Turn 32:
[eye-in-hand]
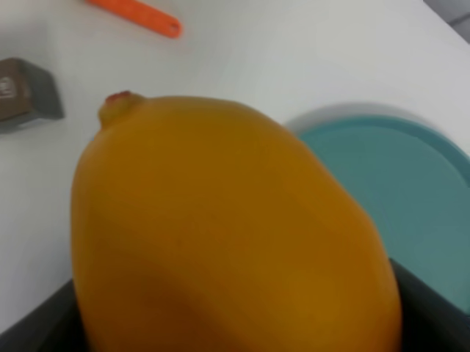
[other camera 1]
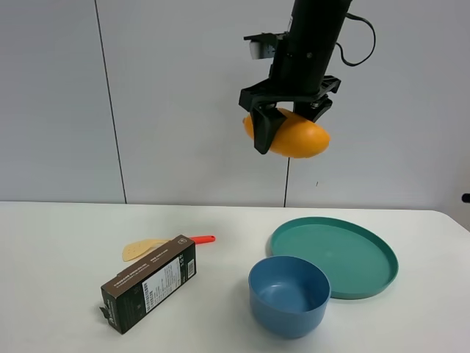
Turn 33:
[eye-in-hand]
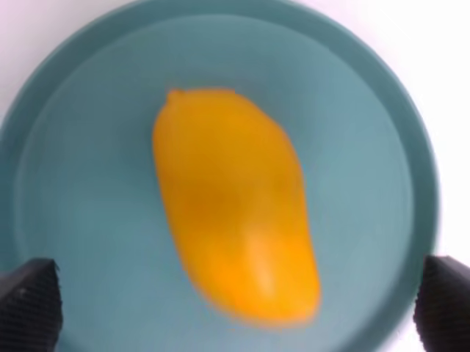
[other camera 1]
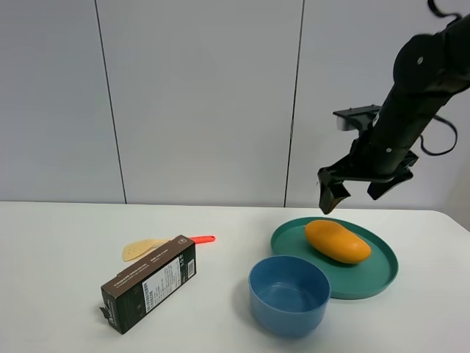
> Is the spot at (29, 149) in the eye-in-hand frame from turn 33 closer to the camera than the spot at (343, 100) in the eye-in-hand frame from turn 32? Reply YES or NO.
YES.
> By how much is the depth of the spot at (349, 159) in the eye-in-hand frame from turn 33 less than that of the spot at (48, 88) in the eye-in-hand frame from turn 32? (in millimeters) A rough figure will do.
64
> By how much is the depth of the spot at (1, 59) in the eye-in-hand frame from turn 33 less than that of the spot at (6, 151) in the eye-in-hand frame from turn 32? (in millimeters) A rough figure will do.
97
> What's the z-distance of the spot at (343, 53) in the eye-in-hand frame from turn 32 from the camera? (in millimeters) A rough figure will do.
353
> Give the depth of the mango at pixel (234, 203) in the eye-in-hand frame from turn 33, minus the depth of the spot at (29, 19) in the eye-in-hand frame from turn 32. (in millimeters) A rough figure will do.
-139
